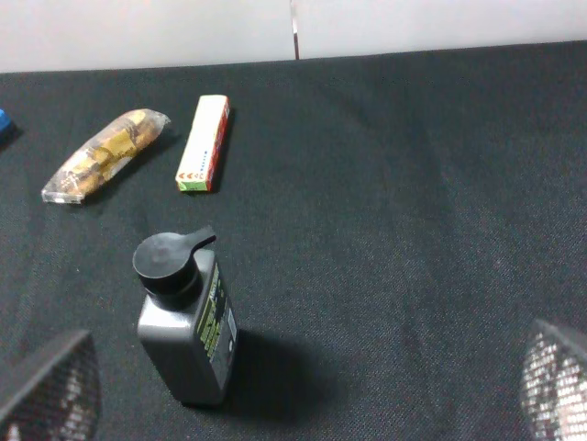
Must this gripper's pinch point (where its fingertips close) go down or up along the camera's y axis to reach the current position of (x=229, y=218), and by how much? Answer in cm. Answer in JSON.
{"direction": "up", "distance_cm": 3.2}

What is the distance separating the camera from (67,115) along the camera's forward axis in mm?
621

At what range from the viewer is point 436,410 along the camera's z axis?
1.241ft

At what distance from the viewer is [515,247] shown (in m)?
0.463

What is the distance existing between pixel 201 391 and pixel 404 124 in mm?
342

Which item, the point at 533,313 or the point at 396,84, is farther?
the point at 396,84

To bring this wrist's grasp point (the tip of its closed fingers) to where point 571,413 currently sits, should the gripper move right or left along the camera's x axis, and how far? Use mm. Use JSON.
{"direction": "right", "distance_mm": 51}

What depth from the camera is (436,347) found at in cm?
40.8

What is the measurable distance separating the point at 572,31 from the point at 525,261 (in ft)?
1.164

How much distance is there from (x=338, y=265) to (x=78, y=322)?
0.695 ft

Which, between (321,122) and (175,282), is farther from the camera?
(321,122)

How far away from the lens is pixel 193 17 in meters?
0.647

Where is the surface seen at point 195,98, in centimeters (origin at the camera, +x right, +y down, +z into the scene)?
(-11.2, -13.7, 62.8)

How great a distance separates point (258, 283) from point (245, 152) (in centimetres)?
16.2

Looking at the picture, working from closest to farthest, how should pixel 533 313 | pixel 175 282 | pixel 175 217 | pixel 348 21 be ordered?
1. pixel 175 282
2. pixel 533 313
3. pixel 175 217
4. pixel 348 21

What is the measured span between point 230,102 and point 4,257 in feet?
0.904

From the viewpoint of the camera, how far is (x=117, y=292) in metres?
0.460

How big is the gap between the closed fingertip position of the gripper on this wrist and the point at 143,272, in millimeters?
201

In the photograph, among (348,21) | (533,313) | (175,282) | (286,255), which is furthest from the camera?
(348,21)

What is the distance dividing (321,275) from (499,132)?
0.803 ft

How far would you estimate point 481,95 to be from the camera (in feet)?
1.965

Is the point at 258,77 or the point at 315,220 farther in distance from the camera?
the point at 258,77

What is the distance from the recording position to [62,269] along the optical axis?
1.572ft

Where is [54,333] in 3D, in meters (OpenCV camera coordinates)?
(-0.187, 0.088, 0.438)

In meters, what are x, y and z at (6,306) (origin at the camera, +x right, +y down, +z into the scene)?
(-0.234, 0.069, 0.458)

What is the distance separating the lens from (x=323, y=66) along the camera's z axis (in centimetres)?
65.4

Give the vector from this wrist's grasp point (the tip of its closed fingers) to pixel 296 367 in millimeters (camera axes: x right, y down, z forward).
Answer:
(-2, 76, 285)
